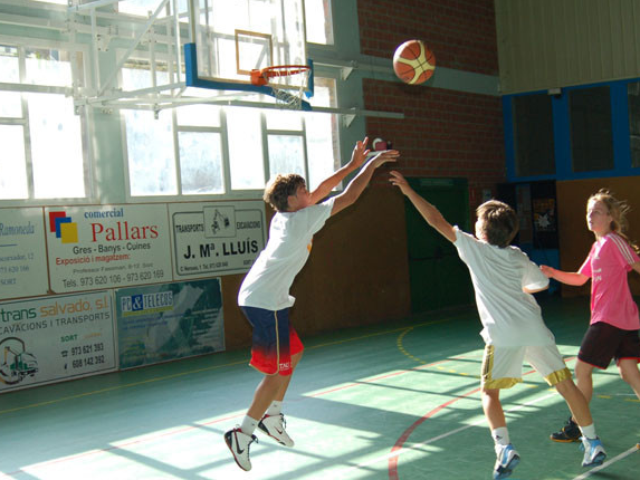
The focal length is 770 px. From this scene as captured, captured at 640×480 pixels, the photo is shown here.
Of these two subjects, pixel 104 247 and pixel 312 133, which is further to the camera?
pixel 312 133

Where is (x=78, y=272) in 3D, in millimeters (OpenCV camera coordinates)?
(-3345, 457, 10833)

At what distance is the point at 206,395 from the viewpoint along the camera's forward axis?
349 inches

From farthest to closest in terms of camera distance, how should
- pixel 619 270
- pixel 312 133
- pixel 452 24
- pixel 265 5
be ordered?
pixel 452 24 > pixel 312 133 > pixel 265 5 > pixel 619 270

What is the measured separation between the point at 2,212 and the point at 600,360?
7.83 meters

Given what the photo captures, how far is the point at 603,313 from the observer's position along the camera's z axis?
5.36 meters

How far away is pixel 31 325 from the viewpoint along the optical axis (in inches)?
408

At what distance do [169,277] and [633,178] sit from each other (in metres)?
10.1

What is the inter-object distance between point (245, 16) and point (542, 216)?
9.71m

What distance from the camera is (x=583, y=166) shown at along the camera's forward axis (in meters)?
16.9

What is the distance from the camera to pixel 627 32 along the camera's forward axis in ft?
53.4

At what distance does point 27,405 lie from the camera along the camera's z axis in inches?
360

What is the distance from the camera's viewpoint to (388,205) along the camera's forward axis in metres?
15.3

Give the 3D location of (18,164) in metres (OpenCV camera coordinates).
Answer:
(-4.02, -1.01, 10.44)

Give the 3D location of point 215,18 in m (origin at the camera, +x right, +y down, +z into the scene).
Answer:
(-1.30, -2.75, 9.65)

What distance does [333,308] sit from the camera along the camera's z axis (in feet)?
46.4

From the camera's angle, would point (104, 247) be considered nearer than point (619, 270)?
No

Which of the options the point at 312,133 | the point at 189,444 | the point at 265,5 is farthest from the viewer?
the point at 312,133

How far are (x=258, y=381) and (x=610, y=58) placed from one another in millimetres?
11411

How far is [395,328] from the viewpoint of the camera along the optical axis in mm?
13748

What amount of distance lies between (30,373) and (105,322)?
4.04ft

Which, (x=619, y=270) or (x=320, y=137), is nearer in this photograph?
(x=619, y=270)

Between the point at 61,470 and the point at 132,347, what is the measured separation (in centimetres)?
523
